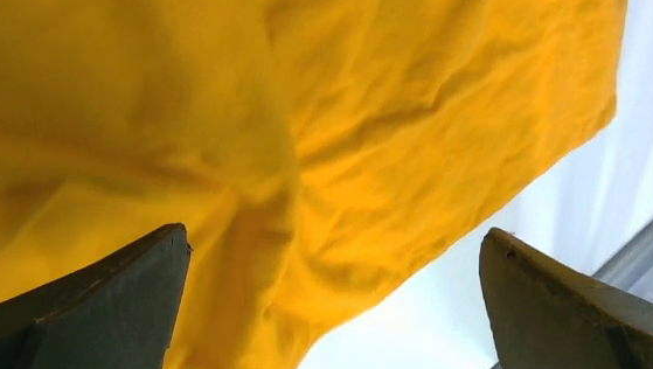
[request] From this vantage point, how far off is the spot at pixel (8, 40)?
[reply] The depth is 4.9 in.
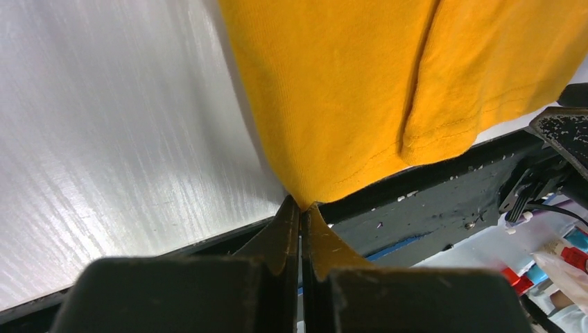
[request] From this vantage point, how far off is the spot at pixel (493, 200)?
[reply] The depth is 10.8 in.
